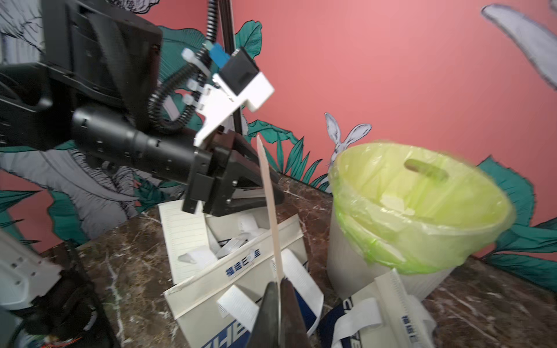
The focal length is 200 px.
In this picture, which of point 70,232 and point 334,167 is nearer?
point 334,167

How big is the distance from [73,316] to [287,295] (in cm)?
53.7

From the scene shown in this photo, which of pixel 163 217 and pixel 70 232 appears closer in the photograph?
pixel 163 217

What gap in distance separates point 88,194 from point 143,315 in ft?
1.35

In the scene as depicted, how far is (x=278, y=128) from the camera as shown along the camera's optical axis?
2.838 ft

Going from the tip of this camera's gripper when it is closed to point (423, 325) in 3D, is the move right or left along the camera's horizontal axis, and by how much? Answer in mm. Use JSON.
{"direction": "right", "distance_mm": 143}

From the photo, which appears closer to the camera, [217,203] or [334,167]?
[217,203]

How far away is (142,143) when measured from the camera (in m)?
0.18

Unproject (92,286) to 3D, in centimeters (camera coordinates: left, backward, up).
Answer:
(46.2, -48.9, -25.2)

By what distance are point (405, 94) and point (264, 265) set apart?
583 mm

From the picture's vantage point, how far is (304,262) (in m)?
0.32

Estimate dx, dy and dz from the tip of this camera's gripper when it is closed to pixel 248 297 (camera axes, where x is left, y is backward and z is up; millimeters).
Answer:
(37, -158, -93)

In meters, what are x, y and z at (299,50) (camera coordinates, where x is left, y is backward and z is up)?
(-0.082, -0.676, 0.417)

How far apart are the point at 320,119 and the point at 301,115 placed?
8.4cm

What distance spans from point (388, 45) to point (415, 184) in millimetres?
360

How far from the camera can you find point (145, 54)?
6.02 inches

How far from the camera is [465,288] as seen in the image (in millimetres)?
496

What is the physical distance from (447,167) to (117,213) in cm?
98.3

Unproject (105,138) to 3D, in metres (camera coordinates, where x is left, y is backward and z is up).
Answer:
(0.150, -0.171, 0.033)

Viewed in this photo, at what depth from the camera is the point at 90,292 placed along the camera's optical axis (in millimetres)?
471

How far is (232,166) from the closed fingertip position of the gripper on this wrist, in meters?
0.11

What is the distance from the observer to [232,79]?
171 mm

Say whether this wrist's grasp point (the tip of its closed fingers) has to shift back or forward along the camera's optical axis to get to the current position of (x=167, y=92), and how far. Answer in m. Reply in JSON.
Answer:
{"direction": "forward", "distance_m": 0.073}

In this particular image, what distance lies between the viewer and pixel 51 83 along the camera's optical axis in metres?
0.15

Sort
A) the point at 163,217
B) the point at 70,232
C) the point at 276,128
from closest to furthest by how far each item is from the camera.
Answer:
1. the point at 163,217
2. the point at 70,232
3. the point at 276,128

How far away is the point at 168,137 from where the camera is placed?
18.8cm

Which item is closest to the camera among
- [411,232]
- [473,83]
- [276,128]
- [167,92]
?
[167,92]
